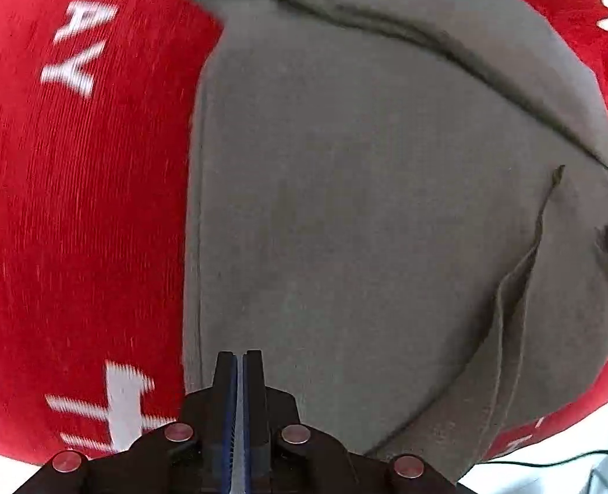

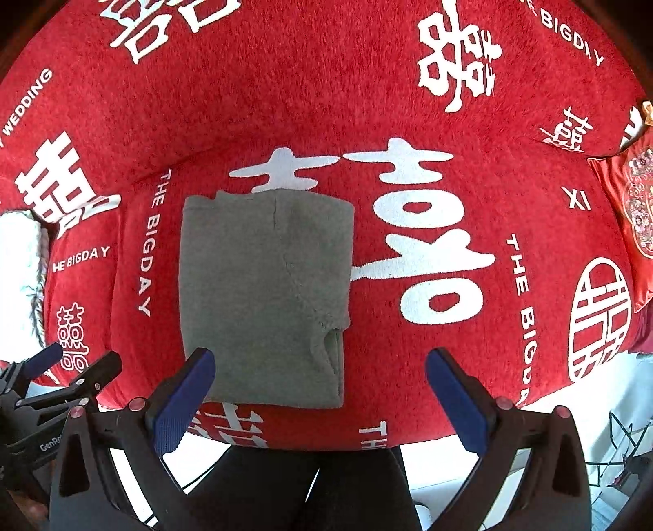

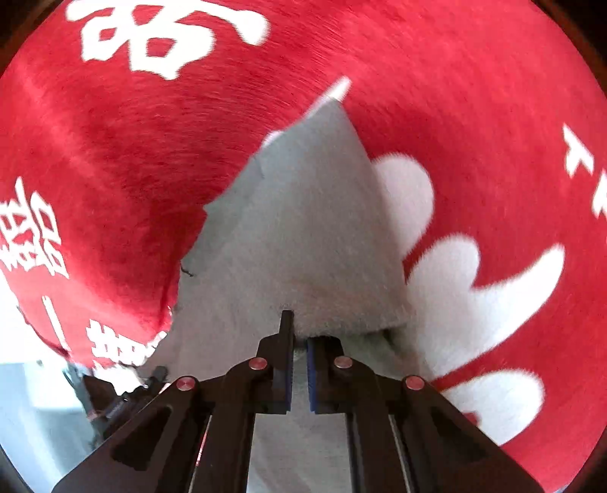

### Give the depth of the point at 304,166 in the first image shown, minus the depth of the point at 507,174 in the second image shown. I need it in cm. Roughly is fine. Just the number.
-16

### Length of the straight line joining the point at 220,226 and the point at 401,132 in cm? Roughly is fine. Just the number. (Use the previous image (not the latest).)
34

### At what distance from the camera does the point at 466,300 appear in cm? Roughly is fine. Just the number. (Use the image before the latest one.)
30

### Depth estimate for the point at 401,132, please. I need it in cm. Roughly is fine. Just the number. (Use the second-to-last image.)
37

